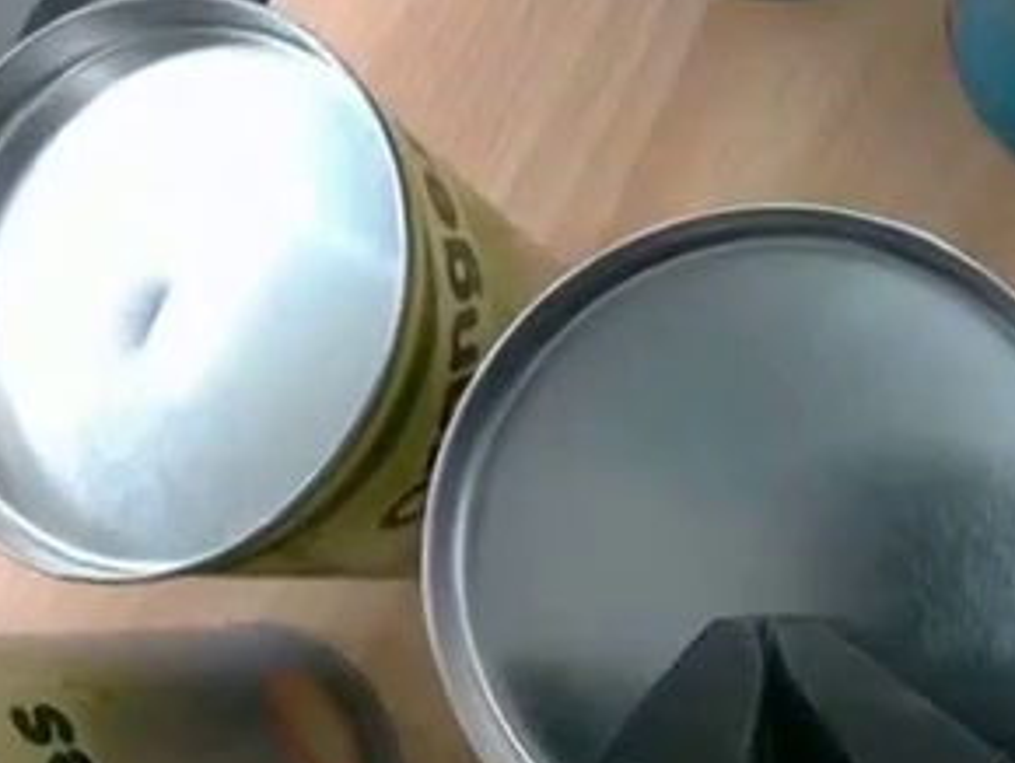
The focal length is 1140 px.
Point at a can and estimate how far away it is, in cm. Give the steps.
Location: (204, 281)
Endpoints: (74, 579), (303, 34)
Apparent size = sqrt((303 - 74)**2 + (579 - 34)**2) = 591 px
Physical size ~ 6.4 cm
Depth = focal length * physical size / apparent size = 1140 * 6.4 / 591 = 12.3 cm
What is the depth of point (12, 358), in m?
0.129
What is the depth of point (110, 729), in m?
0.148
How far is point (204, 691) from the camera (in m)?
0.175
